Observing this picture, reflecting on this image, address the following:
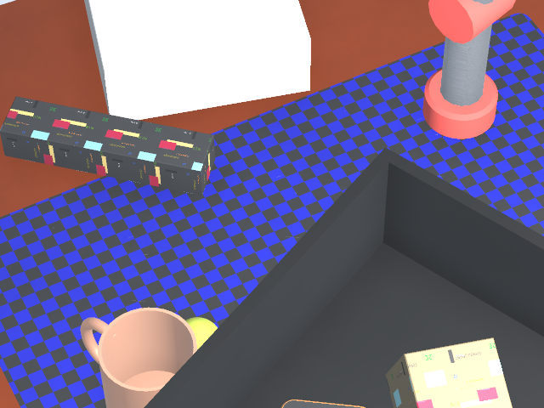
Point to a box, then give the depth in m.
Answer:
[108, 145], 1.590 m

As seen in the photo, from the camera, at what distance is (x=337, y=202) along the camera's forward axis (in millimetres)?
1443

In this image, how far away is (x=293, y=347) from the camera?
1.493 meters

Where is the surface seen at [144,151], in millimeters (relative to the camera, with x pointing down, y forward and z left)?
(-49, 1585, 119)

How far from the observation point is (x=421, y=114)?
1661 mm

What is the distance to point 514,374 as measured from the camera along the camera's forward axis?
58.03 inches

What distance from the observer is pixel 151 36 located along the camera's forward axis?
5.331ft

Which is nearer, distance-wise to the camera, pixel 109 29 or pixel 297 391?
pixel 297 391

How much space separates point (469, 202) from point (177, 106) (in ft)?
1.149

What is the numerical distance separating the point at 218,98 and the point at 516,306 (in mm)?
370

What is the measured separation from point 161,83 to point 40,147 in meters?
0.131

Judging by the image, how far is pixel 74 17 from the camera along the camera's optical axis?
5.730 ft

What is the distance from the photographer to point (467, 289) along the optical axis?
5.003 ft

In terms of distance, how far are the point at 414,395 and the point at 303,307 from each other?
8.91 inches

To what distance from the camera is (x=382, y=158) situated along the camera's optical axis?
57.96 inches

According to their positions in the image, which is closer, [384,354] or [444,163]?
[384,354]

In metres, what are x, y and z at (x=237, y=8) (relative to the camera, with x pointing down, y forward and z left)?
(-0.190, 1.647, 0.033)
